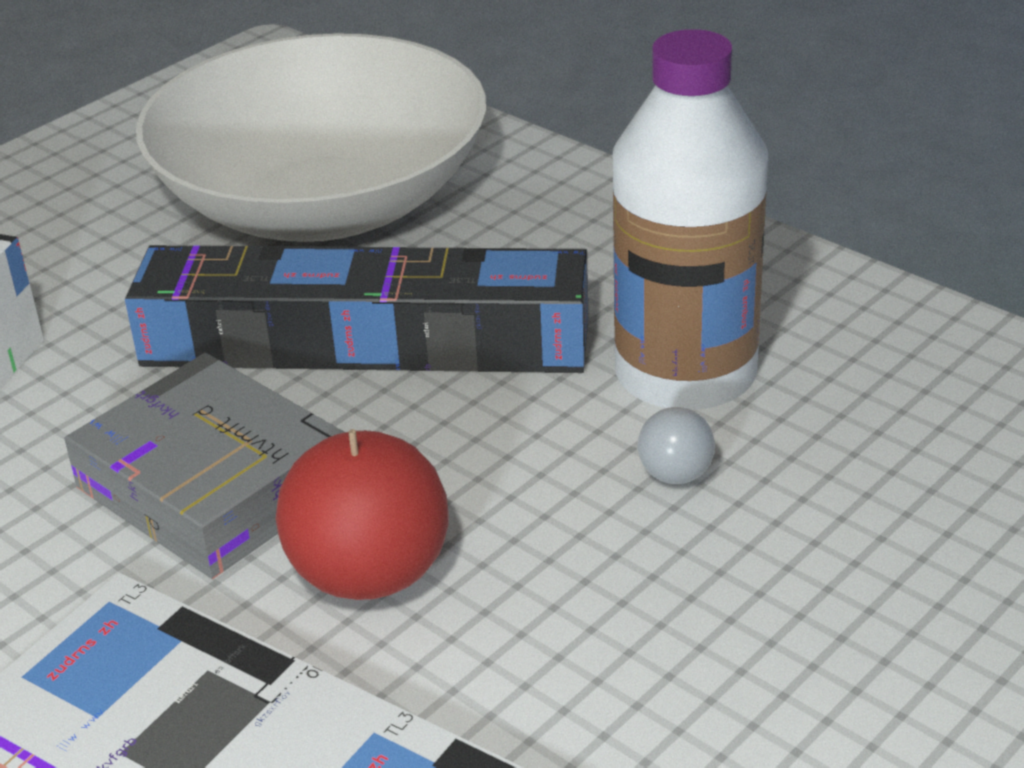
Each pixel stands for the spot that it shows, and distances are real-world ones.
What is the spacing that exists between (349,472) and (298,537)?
0.029 m

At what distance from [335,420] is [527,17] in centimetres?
249.0

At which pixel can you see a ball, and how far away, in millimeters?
(676, 445), 675 millimeters

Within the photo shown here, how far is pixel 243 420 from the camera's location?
2.279ft

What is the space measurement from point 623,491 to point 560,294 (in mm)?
95

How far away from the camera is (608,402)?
73.9cm

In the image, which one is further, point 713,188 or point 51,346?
point 51,346

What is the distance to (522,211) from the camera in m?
0.864

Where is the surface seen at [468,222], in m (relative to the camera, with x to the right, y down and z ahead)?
(-0.021, -0.079, 0.858)

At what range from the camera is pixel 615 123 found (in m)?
2.811

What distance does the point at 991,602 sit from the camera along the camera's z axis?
25.00 inches

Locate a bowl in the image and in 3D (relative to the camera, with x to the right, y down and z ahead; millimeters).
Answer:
(313, 133), at (-103, -131, 917)

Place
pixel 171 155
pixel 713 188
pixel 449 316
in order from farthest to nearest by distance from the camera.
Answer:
pixel 171 155 > pixel 449 316 > pixel 713 188

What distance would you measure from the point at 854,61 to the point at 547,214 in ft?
7.235

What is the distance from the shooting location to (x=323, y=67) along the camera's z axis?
0.921 metres

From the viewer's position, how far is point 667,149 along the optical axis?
670 mm

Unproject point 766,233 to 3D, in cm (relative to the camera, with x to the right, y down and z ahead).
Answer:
(12.1, -7.2, 83.8)

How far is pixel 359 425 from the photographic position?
0.734 metres

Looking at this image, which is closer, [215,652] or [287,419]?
[215,652]
